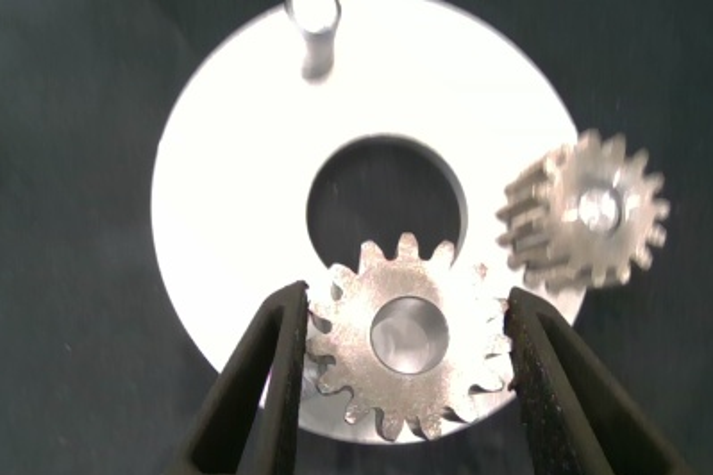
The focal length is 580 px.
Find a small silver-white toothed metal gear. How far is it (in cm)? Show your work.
Pixel: (581, 215)
Opposite edges: (510, 265), (657, 174)
Apparent size = √((657 − 510)² + (265 − 174)²) = 173 px
Real size ≈ 4.5 cm
Depth = focal length × real size ÷ apparent size = 580 × 4.5 ÷ 173 = 15.1 cm
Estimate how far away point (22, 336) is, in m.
0.162
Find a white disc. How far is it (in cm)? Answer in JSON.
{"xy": [431, 83], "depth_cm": 17.5}
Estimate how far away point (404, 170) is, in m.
0.180
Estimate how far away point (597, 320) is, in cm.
19.5
